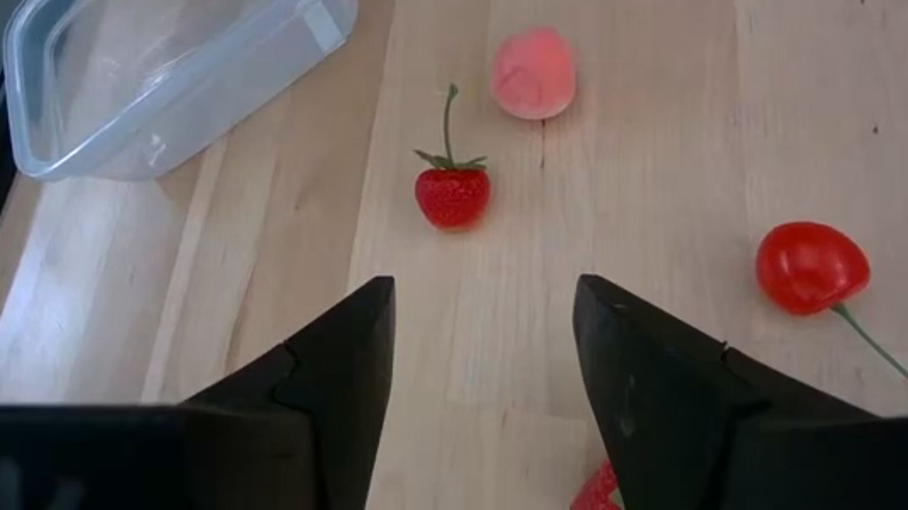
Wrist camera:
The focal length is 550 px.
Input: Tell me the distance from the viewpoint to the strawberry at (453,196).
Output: 19.5 cm
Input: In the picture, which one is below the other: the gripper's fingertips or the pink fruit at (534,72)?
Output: the gripper's fingertips
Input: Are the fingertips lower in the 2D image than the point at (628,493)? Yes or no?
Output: no
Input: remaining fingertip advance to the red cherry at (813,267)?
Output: 3.4 cm
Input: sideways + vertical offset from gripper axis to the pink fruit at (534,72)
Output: right: 2.3 cm, then up: 3.5 cm
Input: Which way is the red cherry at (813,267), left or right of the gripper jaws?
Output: right
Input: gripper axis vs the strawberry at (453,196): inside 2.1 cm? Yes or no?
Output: yes
